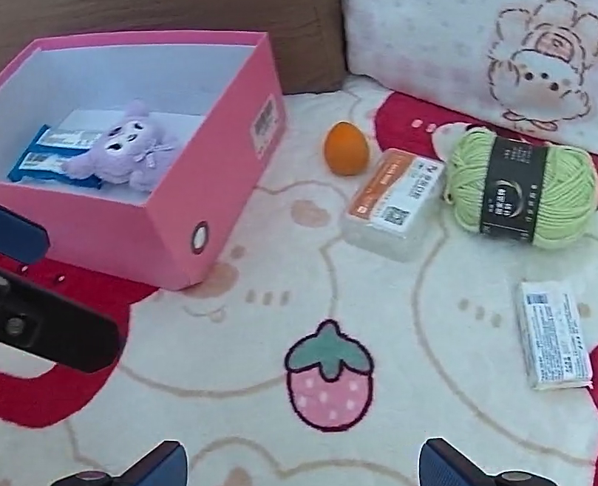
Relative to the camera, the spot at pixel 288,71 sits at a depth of 21.4 inches.
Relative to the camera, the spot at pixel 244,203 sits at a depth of 18.6 inches.
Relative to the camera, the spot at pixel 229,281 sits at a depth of 17.0 inches.
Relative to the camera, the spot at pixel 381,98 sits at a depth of 21.4 inches.
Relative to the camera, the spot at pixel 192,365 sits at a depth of 15.2 inches.
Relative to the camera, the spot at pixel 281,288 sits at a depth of 16.5 inches.
